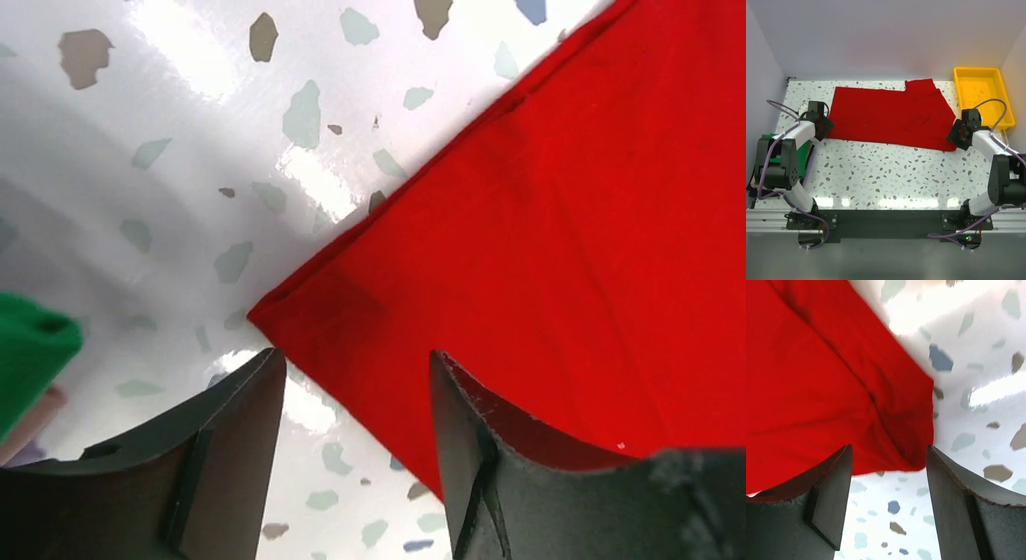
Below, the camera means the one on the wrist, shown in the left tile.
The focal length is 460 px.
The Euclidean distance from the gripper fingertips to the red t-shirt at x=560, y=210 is 11 cm.
